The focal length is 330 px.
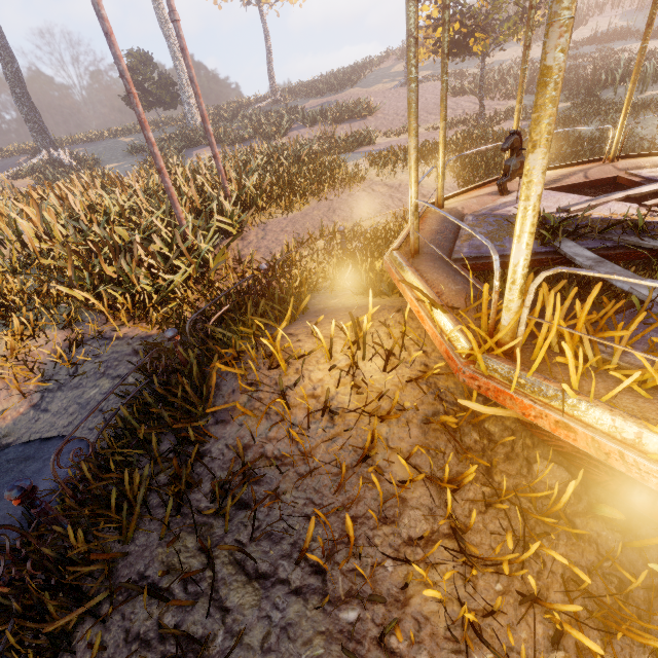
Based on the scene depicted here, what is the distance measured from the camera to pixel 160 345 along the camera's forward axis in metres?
4.85

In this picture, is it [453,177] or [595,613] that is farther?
[453,177]

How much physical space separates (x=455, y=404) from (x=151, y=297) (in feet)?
19.3

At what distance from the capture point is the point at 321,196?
8.77 meters

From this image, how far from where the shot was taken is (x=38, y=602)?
2154mm

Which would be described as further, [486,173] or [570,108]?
[570,108]

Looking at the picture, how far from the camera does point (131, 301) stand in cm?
626

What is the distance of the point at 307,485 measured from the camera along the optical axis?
243 centimetres

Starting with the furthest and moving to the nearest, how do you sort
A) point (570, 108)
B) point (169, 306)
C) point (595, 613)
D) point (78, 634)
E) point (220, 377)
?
point (570, 108) > point (169, 306) > point (220, 377) > point (78, 634) > point (595, 613)

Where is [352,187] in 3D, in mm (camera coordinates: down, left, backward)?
(-4022, -658, -9359)

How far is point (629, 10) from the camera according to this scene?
26.7 m

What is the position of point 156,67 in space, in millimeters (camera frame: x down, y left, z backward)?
(-22418, 14754, -28188)

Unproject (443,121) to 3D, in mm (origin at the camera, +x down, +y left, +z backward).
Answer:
(-2880, -1594, -4574)

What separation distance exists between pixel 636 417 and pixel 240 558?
7.87 ft

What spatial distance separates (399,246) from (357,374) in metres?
1.79

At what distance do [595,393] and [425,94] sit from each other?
95.1 feet

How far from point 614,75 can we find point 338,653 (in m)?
24.5

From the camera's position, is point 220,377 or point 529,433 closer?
point 529,433

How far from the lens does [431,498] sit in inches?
89.0

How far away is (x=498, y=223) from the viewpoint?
4.46m

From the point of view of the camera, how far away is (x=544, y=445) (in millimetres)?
2398

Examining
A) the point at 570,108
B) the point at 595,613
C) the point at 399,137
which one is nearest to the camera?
the point at 595,613

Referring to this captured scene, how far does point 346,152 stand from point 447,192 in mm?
8512
